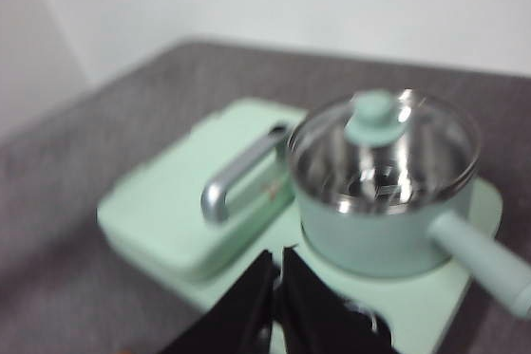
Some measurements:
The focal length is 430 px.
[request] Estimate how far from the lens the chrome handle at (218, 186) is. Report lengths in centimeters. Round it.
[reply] Approx. 39 centimeters
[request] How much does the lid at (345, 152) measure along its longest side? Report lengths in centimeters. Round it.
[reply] Approx. 15 centimeters
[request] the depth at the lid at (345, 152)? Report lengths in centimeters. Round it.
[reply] Approx. 42 centimeters
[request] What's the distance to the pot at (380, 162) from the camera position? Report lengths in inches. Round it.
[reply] Approx. 16 inches
